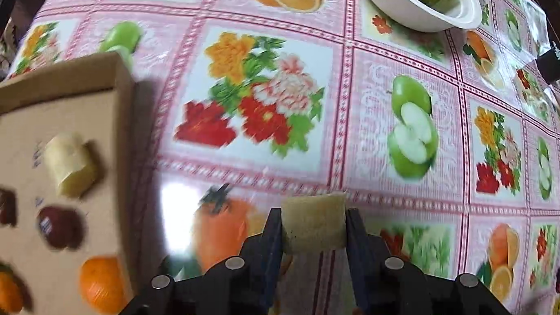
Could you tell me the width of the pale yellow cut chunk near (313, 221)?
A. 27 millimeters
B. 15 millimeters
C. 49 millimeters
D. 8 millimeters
A.
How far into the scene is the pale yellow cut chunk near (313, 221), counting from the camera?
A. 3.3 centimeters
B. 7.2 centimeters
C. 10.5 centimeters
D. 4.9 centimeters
C.
